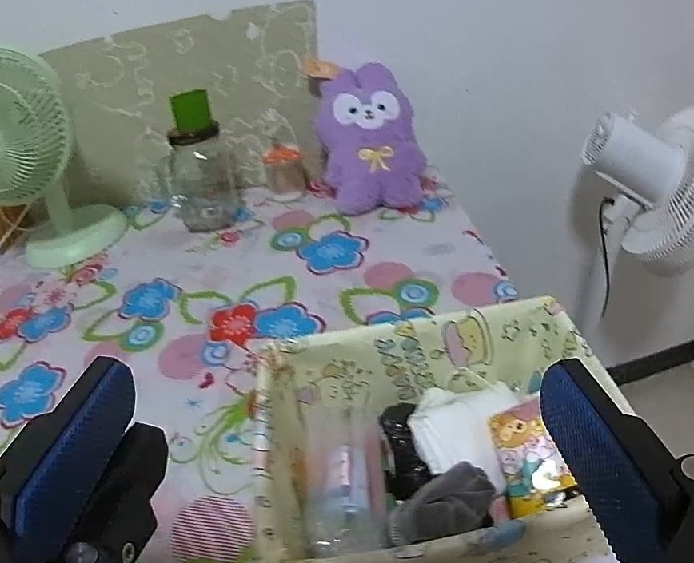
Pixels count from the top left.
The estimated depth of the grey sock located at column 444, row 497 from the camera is 9 in.
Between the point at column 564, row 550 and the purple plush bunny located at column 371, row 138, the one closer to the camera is the point at column 564, row 550.
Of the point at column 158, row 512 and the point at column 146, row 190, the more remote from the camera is the point at column 146, row 190.
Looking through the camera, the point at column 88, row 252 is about 25 in away.
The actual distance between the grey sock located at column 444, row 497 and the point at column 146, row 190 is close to 27 in.
